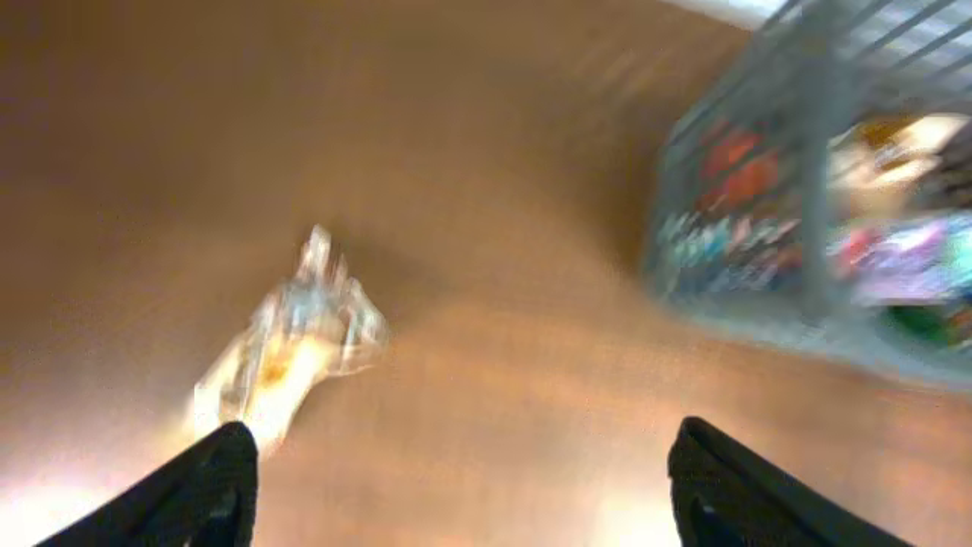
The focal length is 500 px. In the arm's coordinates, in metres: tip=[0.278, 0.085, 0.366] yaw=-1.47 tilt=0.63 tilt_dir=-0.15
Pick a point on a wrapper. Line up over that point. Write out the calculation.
Wrapper: at (312, 341)
Going straight down, the gripper lands at: (413, 372)
Gap right in the image ≈ -0.083 m
Gap up in the image ≈ 0.026 m
Image right, in the arm's axes = (cos(yaw), sin(yaw)) = (cos(-1.47), sin(-1.47)) = (0.101, -0.995)
Image up, in the arm's axes = (-sin(yaw), cos(yaw)) = (0.995, 0.101)
Move = gap right · image right + gap up · image up = -0.083 · (0.101, -0.995) + 0.026 · (0.995, 0.101) = (0.017, 0.085) m
Goal = tip + move = (0.278, 0.085) + (0.017, 0.085) = (0.295, 0.170) m
Length of the move = √(0.017² + 0.085²) = 0.087 m
Lined up to begin with (within 0.02 m)? 0.087 ≥ 0.02, so no
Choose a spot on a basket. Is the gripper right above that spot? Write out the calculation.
Basket: at (848, 60)
Going straight down, the gripper lands at: (413, 372)
Gap right in the image ≈ 0.209 m
Gap up in the image ≈ 0.172 m
Image right, in the arm's axes = (cos(yaw), sin(yaw)) = (cos(-1.47), sin(-1.47)) = (0.101, -0.995)
Image up, in the arm's axes = (-sin(yaw), cos(yaw)) = (0.995, 0.101)
Move = gap right · image right + gap up · image up = 0.209 · (0.101, -0.995) + 0.172 · (0.995, 0.101) = (0.192, -0.191) m
Goal = tip + move = (0.278, 0.085) + (0.192, -0.191) = (0.470, -0.106) m
Length of the move = √(0.192² + (-0.191)²) = 0.271 m
Lined up (within 0.02 m)? 0.271 ≥ 0.02, so no
